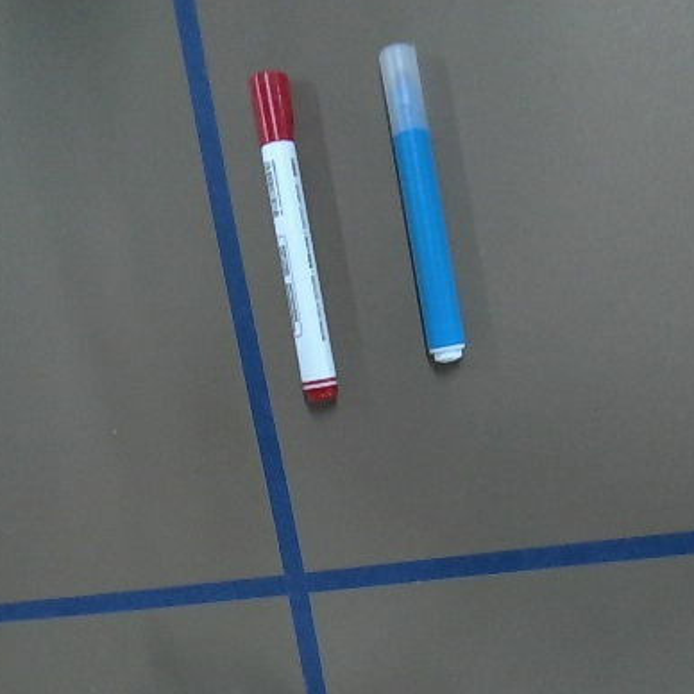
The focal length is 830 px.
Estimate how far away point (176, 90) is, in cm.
38.3
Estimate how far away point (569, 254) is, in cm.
34.7
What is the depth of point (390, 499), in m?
0.375
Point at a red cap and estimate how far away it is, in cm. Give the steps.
Location: (270, 88)
Endpoints: (267, 70), (277, 139)
Span in pixels = sqrt((277 - 267)^2 + (139 - 70)^2) = 70 px
Real span: about 3.1 cm
Depth = focal length * real span / span in pixels = 830 * 3.1 / 70 = 36.8 cm
